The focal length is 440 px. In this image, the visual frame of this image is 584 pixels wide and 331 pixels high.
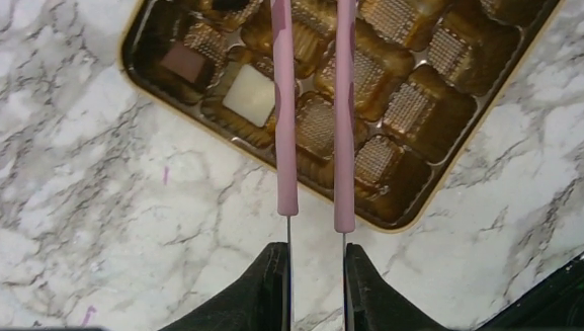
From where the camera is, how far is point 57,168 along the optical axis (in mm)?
299

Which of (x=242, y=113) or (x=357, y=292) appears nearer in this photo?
(x=357, y=292)

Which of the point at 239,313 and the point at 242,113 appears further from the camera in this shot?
the point at 242,113

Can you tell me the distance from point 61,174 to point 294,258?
0.531 feet

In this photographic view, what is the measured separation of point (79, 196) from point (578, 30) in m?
0.345

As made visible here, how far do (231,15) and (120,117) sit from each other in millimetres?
100

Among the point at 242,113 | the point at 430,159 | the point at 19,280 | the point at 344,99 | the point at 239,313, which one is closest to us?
the point at 239,313

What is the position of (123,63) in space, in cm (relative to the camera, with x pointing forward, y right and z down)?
(23.2, -8.3, -5.1)

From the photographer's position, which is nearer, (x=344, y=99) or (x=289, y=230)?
(x=344, y=99)

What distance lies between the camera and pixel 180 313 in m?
0.314

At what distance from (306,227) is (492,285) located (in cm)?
14.4

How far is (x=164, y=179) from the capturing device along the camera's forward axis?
0.979ft

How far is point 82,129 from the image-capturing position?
0.294 meters

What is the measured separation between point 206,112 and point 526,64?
206 mm

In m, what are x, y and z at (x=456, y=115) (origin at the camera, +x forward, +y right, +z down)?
(0.249, 0.096, -0.029)

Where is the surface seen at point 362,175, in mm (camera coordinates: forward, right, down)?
(287, 47, 7)

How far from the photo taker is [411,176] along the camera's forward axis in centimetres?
25.2

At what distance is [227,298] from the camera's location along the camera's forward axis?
9.7 centimetres

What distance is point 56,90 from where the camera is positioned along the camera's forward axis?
291mm

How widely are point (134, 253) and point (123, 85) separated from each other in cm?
11.1

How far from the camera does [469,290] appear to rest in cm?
30.5

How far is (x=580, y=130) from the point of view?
0.284m

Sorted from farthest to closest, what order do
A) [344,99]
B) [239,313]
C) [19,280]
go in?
[19,280] → [344,99] → [239,313]
